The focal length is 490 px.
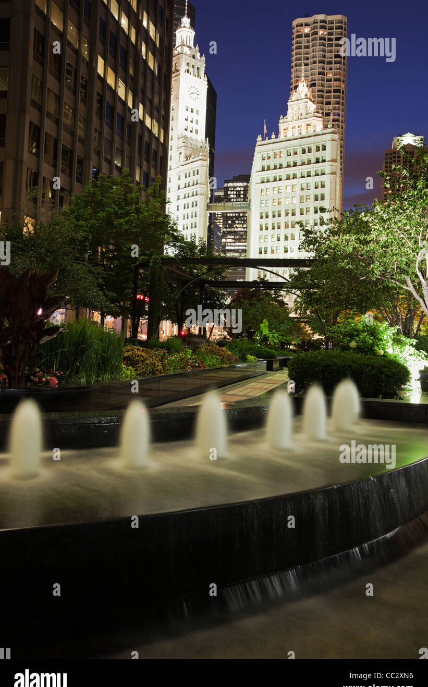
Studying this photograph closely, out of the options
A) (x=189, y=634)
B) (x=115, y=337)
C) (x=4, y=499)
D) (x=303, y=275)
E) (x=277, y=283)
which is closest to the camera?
(x=189, y=634)

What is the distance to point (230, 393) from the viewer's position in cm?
1435

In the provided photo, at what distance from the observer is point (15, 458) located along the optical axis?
19.5ft

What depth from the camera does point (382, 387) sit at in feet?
37.1

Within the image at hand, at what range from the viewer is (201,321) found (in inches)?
1208

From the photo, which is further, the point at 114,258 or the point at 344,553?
the point at 114,258

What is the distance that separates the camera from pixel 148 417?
24.1 ft

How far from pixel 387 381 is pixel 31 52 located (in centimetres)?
3505

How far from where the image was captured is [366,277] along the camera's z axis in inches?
794

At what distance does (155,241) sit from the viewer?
26560 mm

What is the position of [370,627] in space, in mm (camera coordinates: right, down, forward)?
(1179, 2140, 3727)

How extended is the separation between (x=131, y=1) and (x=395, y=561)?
202ft

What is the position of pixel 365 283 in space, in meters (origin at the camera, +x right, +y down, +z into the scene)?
(6.49, -2.57, 21.24)

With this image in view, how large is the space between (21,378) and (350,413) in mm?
6455

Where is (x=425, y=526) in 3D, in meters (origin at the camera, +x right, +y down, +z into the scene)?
(2.56, 2.21, 5.97)

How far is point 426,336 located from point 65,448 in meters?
28.7

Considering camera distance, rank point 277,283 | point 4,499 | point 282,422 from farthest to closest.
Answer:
point 277,283 → point 282,422 → point 4,499

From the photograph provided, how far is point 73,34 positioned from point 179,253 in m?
22.0

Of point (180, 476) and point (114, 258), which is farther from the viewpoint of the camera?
point (114, 258)

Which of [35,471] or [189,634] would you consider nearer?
[189,634]

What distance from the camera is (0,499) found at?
4.31 m

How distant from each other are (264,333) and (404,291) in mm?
11116

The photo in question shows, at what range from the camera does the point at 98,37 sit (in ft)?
145
